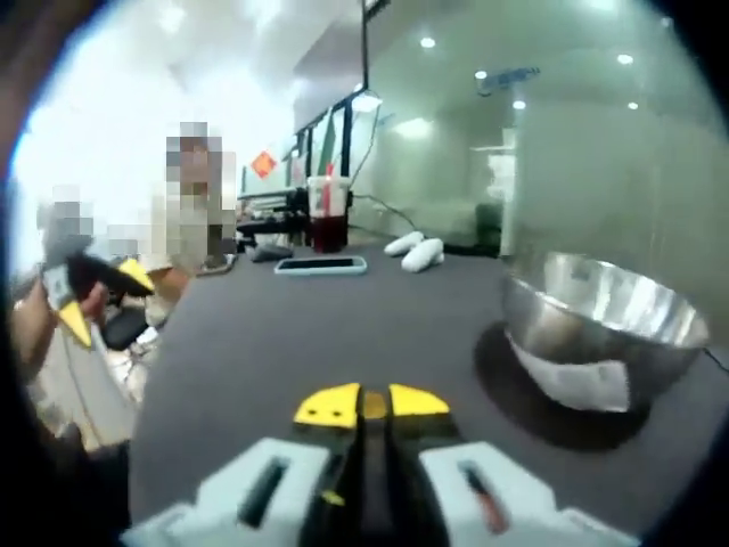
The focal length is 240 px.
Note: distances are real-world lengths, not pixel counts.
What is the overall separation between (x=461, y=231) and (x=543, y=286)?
59.2 centimetres

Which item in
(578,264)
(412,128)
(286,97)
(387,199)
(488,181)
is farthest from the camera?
(286,97)

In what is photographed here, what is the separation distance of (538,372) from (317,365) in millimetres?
161

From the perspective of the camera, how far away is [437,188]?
786 millimetres

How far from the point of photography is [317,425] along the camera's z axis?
69 mm

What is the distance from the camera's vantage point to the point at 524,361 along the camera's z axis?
12.7cm

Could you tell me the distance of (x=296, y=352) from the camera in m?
0.195

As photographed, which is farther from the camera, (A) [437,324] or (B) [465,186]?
(B) [465,186]

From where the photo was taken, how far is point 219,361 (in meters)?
0.168

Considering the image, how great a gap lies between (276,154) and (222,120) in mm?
902

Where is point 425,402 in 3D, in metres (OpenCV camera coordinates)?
(0.021, 0.052, 0.087)

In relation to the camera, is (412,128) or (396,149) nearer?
(412,128)

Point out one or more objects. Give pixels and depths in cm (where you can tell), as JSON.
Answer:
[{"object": "phone", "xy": [320, 264], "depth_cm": 44.3}, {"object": "small yellow candy", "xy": [373, 403], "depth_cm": 11.0}, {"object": "bowl", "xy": [601, 339]}]

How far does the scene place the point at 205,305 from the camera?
10.57 inches

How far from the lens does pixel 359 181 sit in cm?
127.1

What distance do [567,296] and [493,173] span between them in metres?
0.538

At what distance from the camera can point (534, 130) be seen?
0.416m

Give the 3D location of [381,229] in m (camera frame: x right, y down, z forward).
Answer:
(0.031, -0.228, 1.161)
